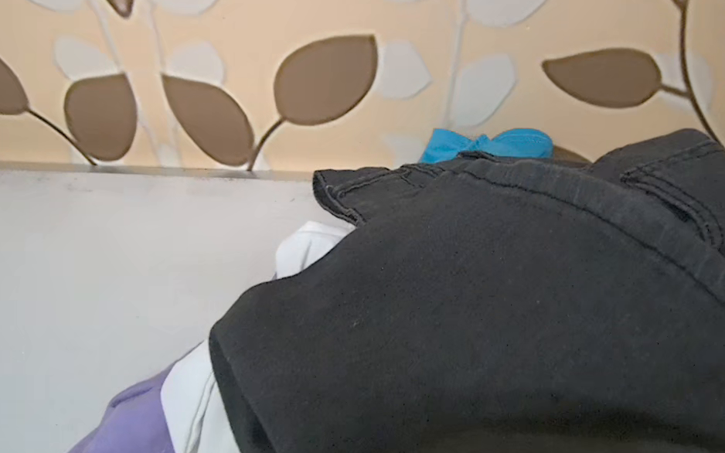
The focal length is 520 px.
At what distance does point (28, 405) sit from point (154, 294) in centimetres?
9.9

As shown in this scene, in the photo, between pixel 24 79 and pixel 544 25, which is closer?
pixel 544 25

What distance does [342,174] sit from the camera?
509 millimetres

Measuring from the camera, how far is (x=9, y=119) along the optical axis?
515mm

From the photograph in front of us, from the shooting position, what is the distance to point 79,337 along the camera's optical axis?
0.38m

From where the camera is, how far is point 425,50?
0.45 metres

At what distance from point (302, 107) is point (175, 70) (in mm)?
114

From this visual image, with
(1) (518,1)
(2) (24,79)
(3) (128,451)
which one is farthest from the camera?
(2) (24,79)

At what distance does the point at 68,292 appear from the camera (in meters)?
0.41

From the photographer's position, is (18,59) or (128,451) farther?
(18,59)

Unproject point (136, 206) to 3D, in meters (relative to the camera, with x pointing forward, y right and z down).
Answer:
(0.475, -0.194, -0.017)

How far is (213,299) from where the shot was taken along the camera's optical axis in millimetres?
398

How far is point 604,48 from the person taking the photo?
1.394ft

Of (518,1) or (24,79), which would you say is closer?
(518,1)

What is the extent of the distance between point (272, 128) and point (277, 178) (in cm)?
4.4

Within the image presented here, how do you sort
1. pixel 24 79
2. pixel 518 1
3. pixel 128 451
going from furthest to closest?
1. pixel 24 79
2. pixel 518 1
3. pixel 128 451

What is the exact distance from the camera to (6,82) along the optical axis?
49.4 cm

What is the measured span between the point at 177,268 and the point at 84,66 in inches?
7.75

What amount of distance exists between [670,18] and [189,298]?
0.43 m

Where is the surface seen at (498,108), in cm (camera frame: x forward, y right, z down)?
(47.0, 12.8, -10.1)

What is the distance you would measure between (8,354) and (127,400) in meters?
0.15

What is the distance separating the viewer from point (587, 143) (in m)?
0.48

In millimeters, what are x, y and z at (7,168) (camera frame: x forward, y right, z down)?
(517, -327, -50)
